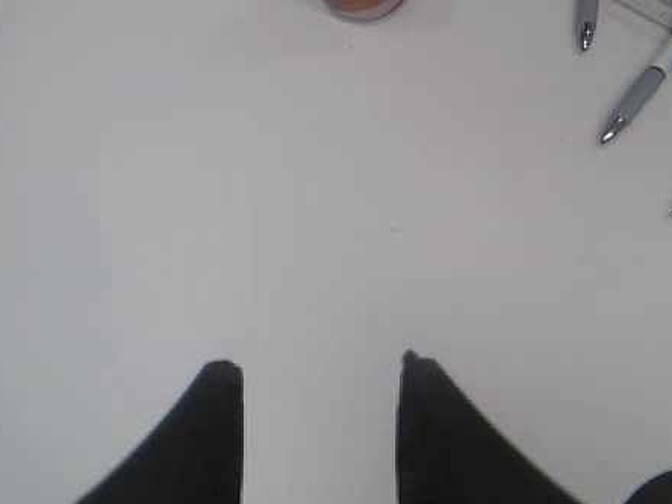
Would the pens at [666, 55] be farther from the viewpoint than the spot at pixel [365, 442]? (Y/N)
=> Y
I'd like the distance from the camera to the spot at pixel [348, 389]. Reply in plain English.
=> 37.1 centimeters.
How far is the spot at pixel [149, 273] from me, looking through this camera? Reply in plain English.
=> Its depth is about 39.4 centimeters.
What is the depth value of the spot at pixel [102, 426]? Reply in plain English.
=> Approximately 36.7 centimeters.
